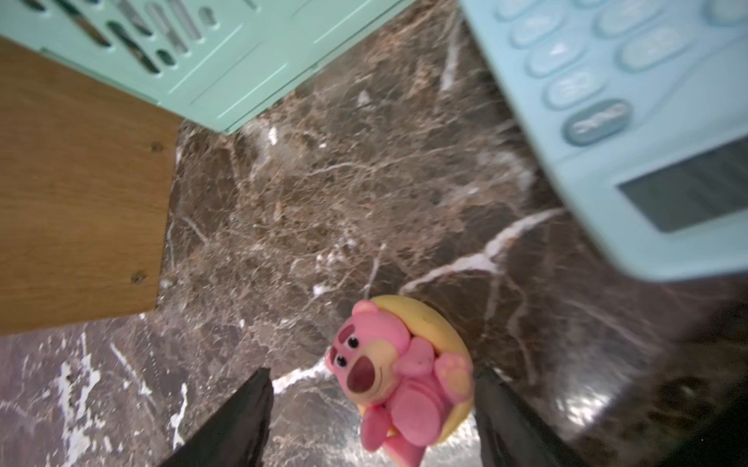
Tell me the distance from the viewpoint to the pink toy at x=396, y=378. Roughly is fine. Answer: 9 cm.
